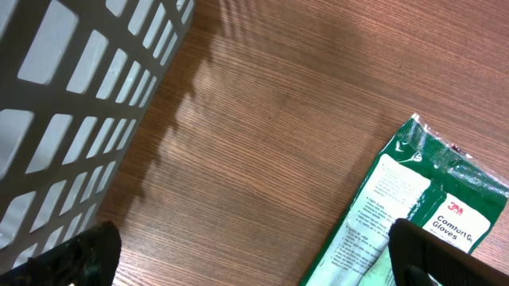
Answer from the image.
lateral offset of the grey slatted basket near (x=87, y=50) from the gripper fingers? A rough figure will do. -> left by 7 cm
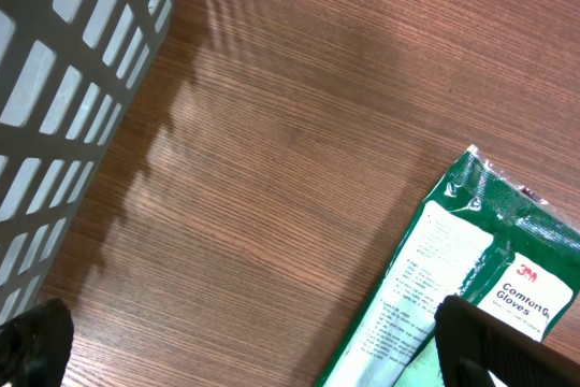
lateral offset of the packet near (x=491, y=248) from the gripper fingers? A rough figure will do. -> right by 17 cm
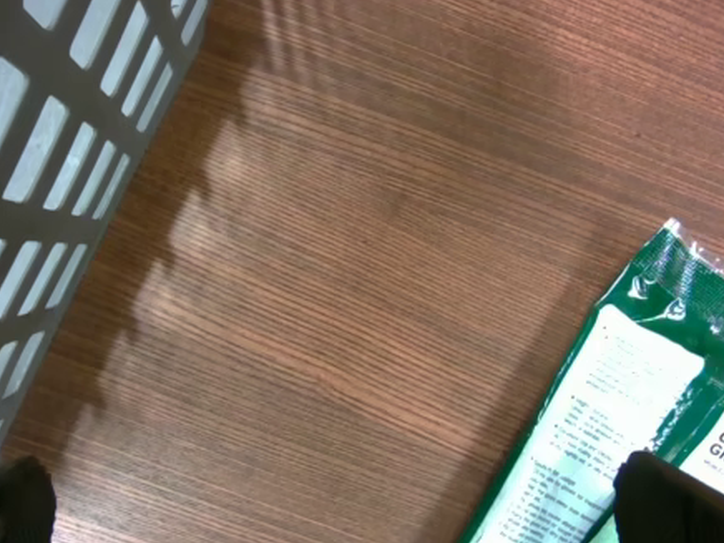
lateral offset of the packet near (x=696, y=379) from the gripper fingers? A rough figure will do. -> right by 17 cm
